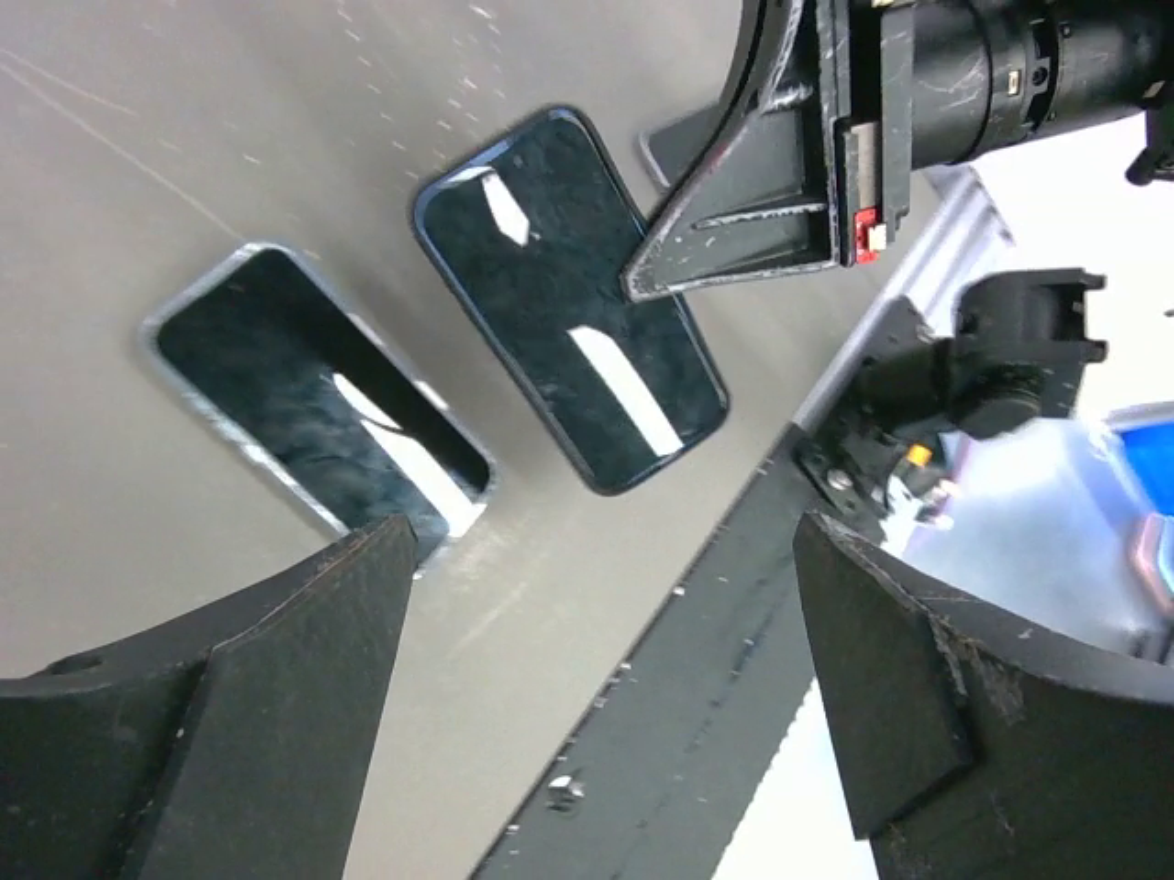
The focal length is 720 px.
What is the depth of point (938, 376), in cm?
46.1
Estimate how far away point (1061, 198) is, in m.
0.661
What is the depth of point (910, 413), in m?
0.482
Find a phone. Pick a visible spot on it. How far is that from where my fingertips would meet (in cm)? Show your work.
Where the fingertips would meet: pixel (600, 533), depth ≈ 14.9 cm
Phone: pixel (532, 228), depth ≈ 25.9 cm
Ahead = object depth - fingertip depth = 25.9 - 14.9 = 11.0 cm
Right of the fingertips ≈ -2.4 cm
Down from the fingertips ≈ -9.6 cm
Distance = √(ahead² + right² + down²) = √(11.0² + (-2.4)² + (-9.6)²) = 14.8 cm
